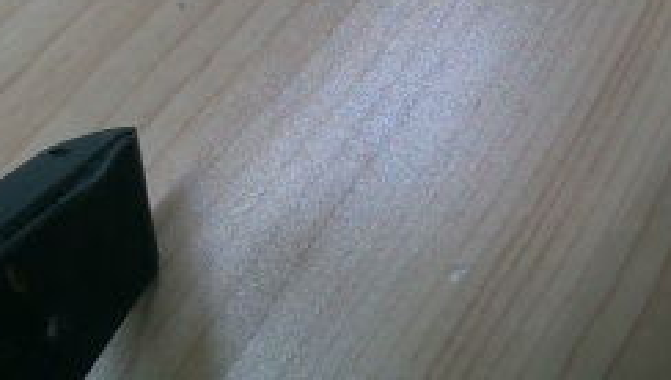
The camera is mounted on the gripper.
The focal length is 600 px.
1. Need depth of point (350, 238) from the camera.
99 millimetres
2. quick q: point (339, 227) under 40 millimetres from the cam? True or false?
false
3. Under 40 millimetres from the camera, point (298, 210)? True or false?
false
